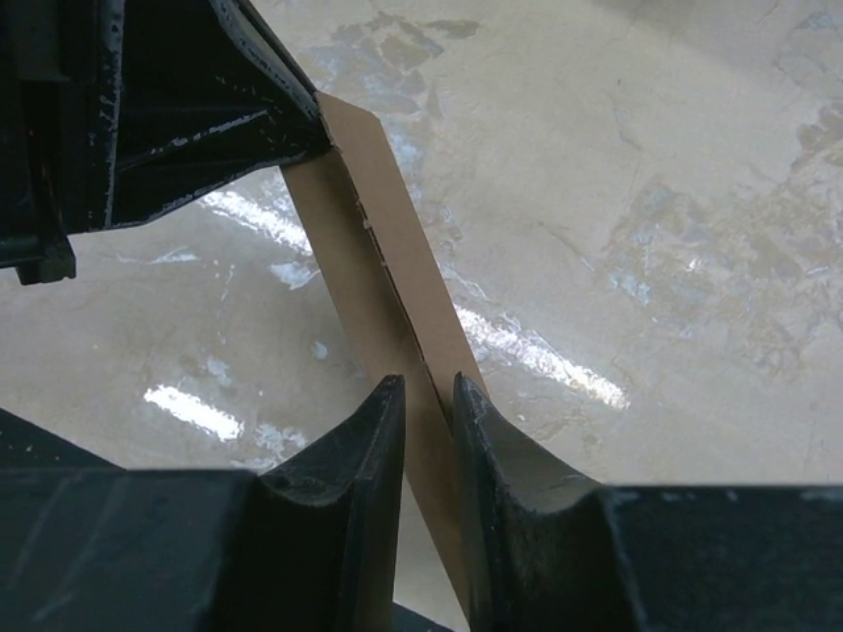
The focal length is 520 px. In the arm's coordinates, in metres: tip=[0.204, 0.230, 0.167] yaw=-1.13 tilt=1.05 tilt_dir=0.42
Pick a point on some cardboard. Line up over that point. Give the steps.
Cardboard: at (352, 203)
Going straight down, the gripper lands at: (426, 386)
Offset right in the picture ~ -0.025 m
Offset up in the picture ~ 0.058 m
Picture right, in the arm's axes = (cos(yaw), sin(yaw)) = (cos(-1.13), sin(-1.13)) = (0.427, -0.904)
Picture up, in the arm's axes = (-sin(yaw), cos(yaw)) = (0.904, 0.427)
Move = offset right * picture right + offset up * picture up = -0.025 * (0.427, -0.904) + 0.058 * (0.904, 0.427) = (0.042, 0.047) m
Target = tip + move = (0.204, 0.230) + (0.042, 0.047) = (0.246, 0.277) m
Length of the move = sqrt(0.042**2 + 0.047**2) = 0.063 m
Lined up before moving (within 0.02 m)? 0.063 >= 0.02, so no
